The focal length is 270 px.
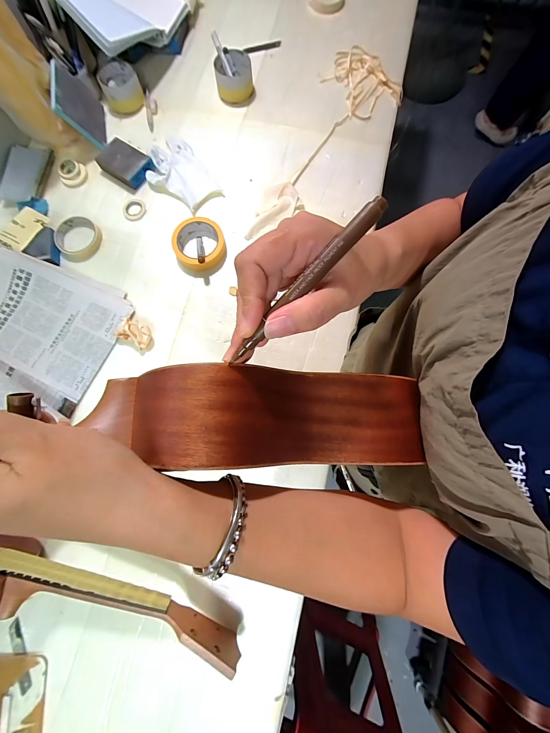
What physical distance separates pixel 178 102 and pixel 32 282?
20.25 inches

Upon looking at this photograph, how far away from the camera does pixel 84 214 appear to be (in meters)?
0.561

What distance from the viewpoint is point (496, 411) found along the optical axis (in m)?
0.156

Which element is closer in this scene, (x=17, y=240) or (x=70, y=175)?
(x=17, y=240)

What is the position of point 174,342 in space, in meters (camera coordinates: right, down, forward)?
(-0.190, -0.046, 0.515)

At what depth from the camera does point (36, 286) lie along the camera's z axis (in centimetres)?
53.1

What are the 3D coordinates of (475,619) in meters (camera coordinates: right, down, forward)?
(0.119, 0.151, 0.163)

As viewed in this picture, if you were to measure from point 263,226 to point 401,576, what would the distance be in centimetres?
57.1

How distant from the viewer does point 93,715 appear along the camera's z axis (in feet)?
1.353

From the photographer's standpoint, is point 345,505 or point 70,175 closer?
point 345,505

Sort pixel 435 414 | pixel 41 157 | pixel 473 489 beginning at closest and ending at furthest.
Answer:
pixel 473 489 → pixel 435 414 → pixel 41 157

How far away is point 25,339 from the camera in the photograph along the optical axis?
51.8cm

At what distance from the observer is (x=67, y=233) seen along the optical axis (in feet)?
1.843

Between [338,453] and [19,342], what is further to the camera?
[19,342]

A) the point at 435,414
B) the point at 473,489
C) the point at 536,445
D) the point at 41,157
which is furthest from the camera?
the point at 41,157

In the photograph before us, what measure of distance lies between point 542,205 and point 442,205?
0.144m

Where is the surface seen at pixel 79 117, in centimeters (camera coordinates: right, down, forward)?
(-39.2, -49.9, 54.6)

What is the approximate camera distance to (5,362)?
1.649 ft

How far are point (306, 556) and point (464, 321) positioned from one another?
0.597 feet

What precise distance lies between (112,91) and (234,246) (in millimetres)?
438

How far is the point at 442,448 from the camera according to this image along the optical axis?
0.589 feet

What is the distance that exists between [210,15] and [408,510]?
1104mm

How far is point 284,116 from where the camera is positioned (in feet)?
1.998
